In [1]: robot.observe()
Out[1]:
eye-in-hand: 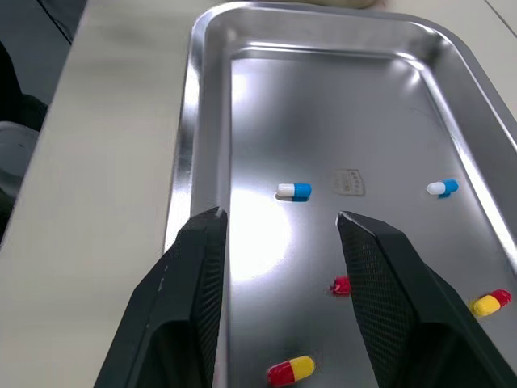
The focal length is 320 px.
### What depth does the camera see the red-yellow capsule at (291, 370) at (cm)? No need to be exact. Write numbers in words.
Thirteen centimetres

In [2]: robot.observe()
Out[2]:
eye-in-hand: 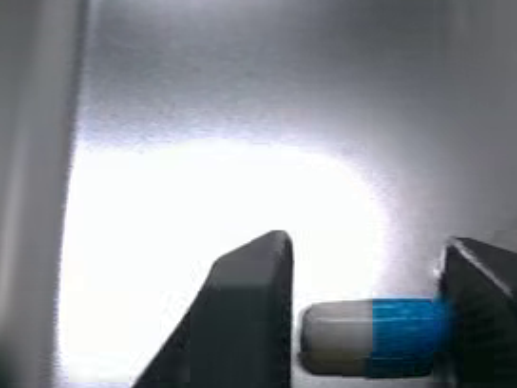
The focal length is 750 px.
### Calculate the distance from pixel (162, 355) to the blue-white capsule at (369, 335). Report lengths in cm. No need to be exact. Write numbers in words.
Three centimetres

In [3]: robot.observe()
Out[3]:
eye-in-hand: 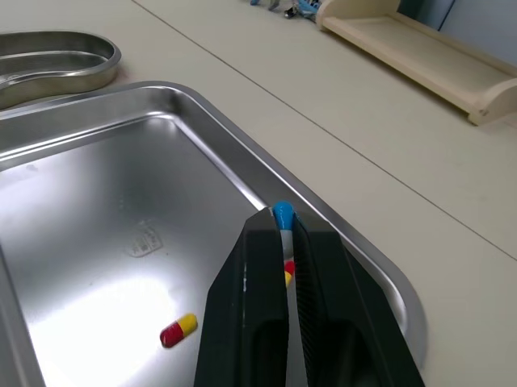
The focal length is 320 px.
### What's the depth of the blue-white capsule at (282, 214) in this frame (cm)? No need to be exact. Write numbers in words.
Ten centimetres

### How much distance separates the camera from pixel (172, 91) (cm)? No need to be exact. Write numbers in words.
Twenty-nine centimetres

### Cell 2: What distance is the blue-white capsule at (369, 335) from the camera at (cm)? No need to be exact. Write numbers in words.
Ten centimetres

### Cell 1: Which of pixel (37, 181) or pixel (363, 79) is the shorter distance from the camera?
Pixel (37, 181)

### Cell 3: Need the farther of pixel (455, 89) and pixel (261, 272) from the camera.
Pixel (455, 89)

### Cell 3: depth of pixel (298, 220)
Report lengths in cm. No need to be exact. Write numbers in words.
Nine centimetres

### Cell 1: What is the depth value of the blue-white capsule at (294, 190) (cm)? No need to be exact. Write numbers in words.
Eighteen centimetres

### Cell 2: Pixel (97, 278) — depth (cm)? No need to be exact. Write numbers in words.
Ten centimetres

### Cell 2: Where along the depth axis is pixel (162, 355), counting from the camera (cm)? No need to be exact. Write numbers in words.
Eight centimetres

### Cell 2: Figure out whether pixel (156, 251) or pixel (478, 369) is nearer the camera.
Pixel (478, 369)

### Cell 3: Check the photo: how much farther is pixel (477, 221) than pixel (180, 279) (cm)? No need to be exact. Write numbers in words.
Seven centimetres

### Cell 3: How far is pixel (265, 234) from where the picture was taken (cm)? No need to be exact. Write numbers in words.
Eight centimetres

